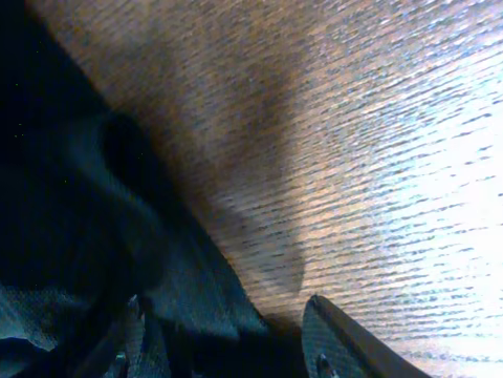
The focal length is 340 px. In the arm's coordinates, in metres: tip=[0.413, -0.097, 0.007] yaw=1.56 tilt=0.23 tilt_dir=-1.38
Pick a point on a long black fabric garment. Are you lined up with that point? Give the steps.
Long black fabric garment: at (40, 216)
Going straight down, the gripper lands at: (232, 277)
Offset right in the picture ≈ -0.057 m
Offset up in the picture ≈ 0.019 m
Picture right, in the arm's axes = (cos(yaw), sin(yaw)) = (cos(1.56), sin(1.56)) = (0.011, 1.000)
Picture up, in the arm's axes = (-sin(yaw), cos(yaw)) = (-1.000, 0.011)
Move = offset right * picture right + offset up * picture up = -0.057 * (0.011, 1.000) + 0.019 * (-1.000, 0.011) = (-0.020, -0.057) m
Target = tip + move = (0.413, -0.097) + (-0.020, -0.057) = (0.393, -0.154) m
Distance to move = sqrt((-0.020)^2 + (-0.057)^2) = 0.060 m
Lined up (within 0.02 m)? 0.060 >= 0.02, so no
